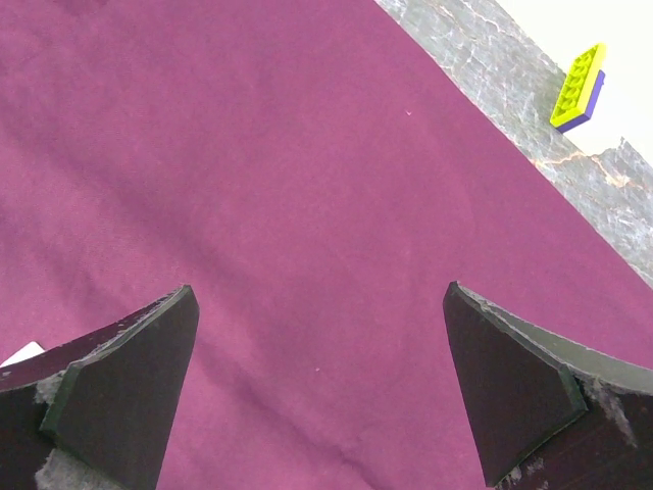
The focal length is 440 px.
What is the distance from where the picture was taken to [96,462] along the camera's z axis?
0.274ft

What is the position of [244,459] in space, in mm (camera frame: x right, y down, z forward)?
(-49, 128, 261)

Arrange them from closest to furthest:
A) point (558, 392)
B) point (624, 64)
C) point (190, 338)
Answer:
point (558, 392), point (190, 338), point (624, 64)

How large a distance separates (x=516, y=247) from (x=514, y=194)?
0.049 metres

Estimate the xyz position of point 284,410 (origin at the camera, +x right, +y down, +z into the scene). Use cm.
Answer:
(-2.7, 10.4, 27.6)

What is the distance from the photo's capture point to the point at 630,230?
0.442 m

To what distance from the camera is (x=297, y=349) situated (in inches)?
11.33

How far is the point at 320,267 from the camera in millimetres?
307

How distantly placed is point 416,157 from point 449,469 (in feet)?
0.769

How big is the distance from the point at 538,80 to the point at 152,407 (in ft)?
1.517

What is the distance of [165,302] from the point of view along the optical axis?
12.5 cm

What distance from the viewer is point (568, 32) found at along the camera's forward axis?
0.448m

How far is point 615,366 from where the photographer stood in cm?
8.2

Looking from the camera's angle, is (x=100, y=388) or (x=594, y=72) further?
(x=594, y=72)

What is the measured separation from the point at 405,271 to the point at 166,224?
0.564ft

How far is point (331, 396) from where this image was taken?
11.38 inches

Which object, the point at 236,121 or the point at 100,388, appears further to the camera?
the point at 236,121

